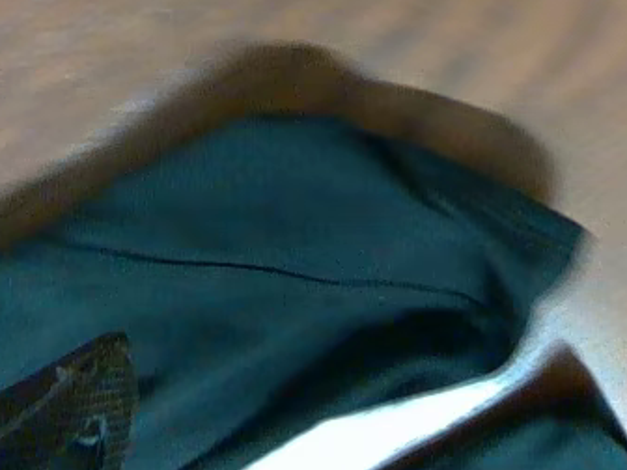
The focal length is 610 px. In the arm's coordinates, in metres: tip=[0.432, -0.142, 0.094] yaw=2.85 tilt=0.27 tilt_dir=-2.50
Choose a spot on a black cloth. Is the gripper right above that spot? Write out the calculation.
Black cloth: at (316, 271)
Going straight down, the gripper lands at: (338, 204)
Offset right in the image ≈ -0.008 m
Offset up in the image ≈ -0.023 m
Image right, in the arm's axes = (cos(yaw), sin(yaw)) = (cos(2.85), sin(2.85)) = (-0.958, 0.287)
Image up, in the arm's axes = (-sin(yaw), cos(yaw)) = (-0.287, -0.958)
Move = offset right · image right + offset up · image up = -0.008 · (-0.958, 0.287) + (-0.023) · (-0.287, -0.958) = (0.014, 0.020) m
New position = tip + move = (0.432, -0.142) + (0.014, 0.020) = (0.446, -0.122) m
Length of the move = √(0.014² + 0.020²) = 0.024 m
Lined up (within 0.02 m)? 0.024 ≥ 0.02, so no
